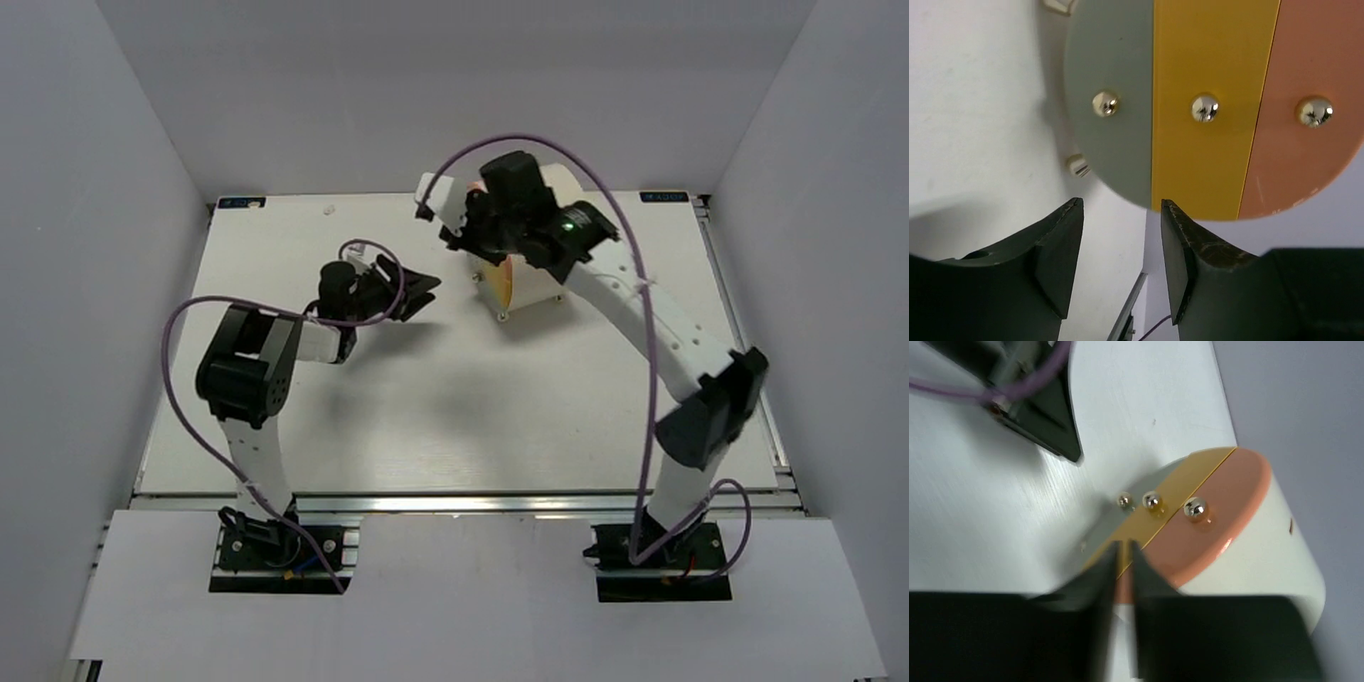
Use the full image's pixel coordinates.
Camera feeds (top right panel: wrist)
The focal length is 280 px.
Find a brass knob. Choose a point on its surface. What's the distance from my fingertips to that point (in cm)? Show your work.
Where the fingertips would meet: pixel (1120, 204), depth ~ 14.9 cm
Brass knob: pixel (1204, 108), depth ~ 19.4 cm
Ahead = object depth - fingertip depth = 19.4 - 14.9 = 4.5 cm
Right of the fingertips ~ 5.6 cm
Down from the fingertips ~ -6.2 cm
Straight-line distance = sqrt(ahead**2 + right**2 + down**2) = sqrt(4.5**2 + 5.6**2 + (-6.2)**2) = 9.5 cm
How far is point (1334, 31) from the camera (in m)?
0.16
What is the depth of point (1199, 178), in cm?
23.3
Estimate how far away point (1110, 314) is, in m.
0.52
